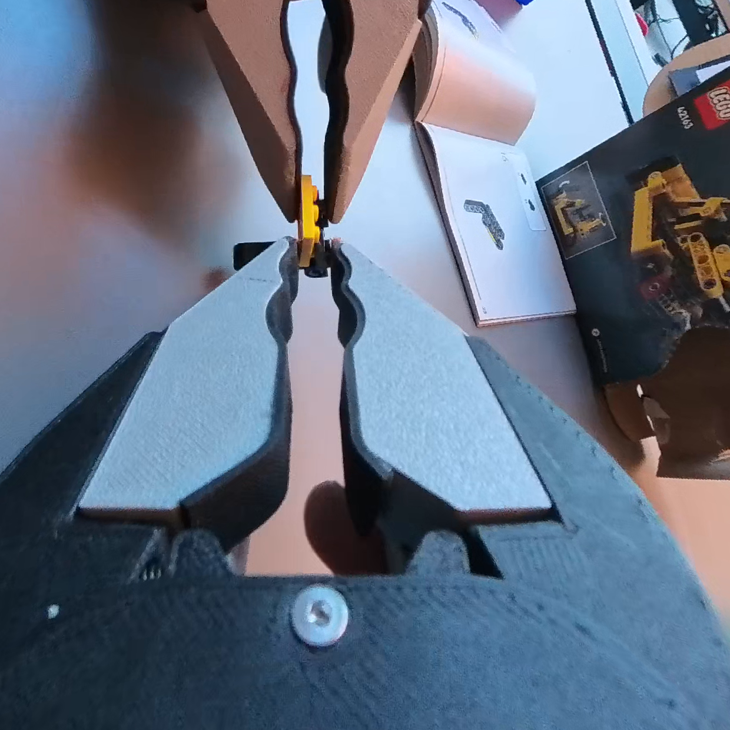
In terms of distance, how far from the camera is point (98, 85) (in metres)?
0.14

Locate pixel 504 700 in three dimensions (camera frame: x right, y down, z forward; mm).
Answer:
(12, 30, 51)

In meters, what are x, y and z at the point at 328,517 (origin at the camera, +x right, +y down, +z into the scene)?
(-0.014, 0.049, 0.169)

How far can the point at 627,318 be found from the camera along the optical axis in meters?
0.29

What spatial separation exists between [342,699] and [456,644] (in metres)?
0.01

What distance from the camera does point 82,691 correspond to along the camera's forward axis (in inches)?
1.86

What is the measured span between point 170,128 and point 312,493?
0.459 feet

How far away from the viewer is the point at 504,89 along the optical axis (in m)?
0.28

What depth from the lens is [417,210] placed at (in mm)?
238

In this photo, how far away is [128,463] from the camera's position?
0.07 meters

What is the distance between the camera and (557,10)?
0.46 metres

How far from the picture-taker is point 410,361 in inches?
3.61

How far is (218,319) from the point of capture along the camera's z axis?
0.315 ft

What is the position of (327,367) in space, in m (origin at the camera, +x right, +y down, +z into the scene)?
(-0.016, -0.001, 0.182)

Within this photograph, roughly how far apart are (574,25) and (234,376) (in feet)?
1.93
